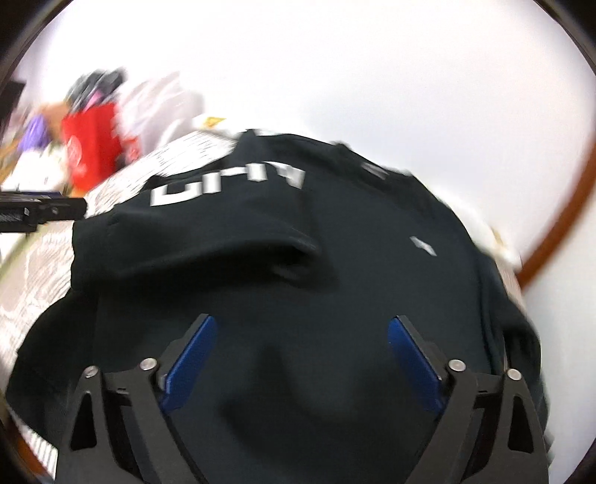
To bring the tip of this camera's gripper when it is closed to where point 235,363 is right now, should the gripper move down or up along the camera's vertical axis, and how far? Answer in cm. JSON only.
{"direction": "down", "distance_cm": 4.5}

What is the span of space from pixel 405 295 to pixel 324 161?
27.8 cm

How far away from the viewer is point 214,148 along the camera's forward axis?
403mm

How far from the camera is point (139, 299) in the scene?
6.30 inches

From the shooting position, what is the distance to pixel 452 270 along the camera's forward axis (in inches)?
12.69

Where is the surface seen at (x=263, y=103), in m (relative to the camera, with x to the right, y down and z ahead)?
(-0.087, -0.336, 0.427)

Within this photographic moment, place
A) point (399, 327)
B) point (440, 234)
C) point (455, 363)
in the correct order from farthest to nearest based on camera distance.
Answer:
1. point (440, 234)
2. point (399, 327)
3. point (455, 363)

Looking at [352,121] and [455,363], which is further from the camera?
[352,121]

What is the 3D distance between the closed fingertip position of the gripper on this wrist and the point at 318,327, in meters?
0.07

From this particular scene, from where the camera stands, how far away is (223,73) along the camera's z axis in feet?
1.29

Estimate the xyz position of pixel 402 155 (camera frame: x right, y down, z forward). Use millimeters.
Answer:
(211, -209, 420)

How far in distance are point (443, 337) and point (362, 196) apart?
0.27m

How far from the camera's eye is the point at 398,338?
9.9cm

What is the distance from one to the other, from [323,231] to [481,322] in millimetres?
277

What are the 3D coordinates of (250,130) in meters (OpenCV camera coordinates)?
(-0.098, -0.229, 0.374)

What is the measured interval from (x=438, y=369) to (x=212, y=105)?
2.061ft

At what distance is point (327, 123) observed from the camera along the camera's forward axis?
1.395ft

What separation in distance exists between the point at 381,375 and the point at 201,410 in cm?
14.6

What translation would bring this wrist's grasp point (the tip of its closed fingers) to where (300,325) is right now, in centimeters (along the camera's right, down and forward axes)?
(-0.3, 2.6, 6.2)

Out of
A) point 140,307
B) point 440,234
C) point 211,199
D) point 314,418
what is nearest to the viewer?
point 314,418

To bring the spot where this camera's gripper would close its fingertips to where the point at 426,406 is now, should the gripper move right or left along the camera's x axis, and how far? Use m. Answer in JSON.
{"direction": "right", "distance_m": 0.046}

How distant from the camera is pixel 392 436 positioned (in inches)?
5.13

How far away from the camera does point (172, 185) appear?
22.5cm

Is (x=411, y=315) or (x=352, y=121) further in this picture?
(x=352, y=121)

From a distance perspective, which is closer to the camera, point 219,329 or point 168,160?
point 219,329

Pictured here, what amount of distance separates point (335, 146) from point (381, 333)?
36.0 centimetres

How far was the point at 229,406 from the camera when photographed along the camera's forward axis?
12.7cm
